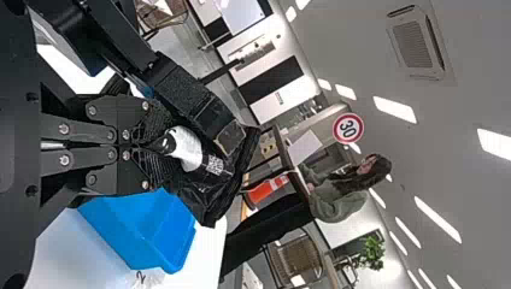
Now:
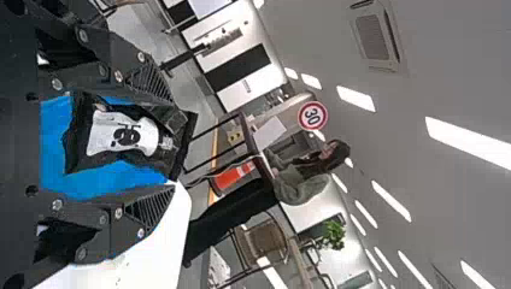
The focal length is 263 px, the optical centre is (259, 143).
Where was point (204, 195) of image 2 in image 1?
[237, 209]
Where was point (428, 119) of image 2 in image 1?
[481, 132]
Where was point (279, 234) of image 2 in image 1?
[313, 251]
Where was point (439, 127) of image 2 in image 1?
[494, 139]
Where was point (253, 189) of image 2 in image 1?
[288, 205]
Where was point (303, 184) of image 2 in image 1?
[340, 201]
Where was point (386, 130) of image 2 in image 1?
[429, 143]
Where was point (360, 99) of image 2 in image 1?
[400, 109]
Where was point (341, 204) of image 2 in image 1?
[379, 220]
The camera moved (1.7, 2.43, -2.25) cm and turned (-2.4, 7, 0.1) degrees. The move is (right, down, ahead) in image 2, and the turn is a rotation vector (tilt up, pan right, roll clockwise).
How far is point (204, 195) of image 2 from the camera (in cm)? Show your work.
Match in image 1: (237, 209)
Lens distortion: small
With the camera's turn undone = (237, 209) rotated by (2.4, -7, -0.1) degrees = (205, 199)
Parallax in y = 199 - 195 = 4 px, too small to triangulate
Depth ≈ 323.7 cm
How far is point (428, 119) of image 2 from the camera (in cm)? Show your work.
Match in image 1: (481, 132)
Lens distortion: small
With the camera's turn undone = (481, 132) rotated by (2.4, -7, -0.1) degrees = (431, 122)
Parallax in x = 431 - 428 = 3 px, too small to triangulate
Depth ≈ 275.0 cm
